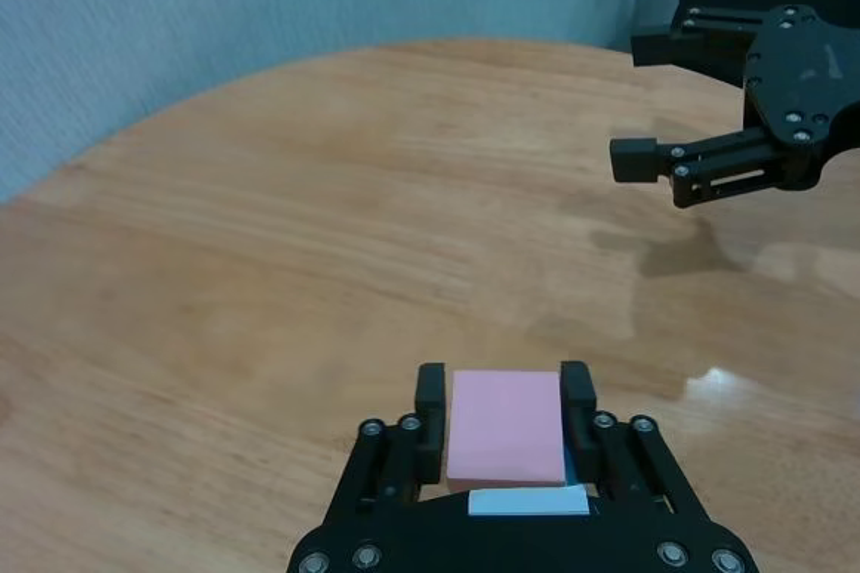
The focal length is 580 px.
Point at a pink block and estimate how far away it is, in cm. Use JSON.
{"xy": [505, 439], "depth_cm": 14.0}
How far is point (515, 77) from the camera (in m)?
0.394
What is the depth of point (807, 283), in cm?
28.1
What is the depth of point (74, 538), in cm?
22.4
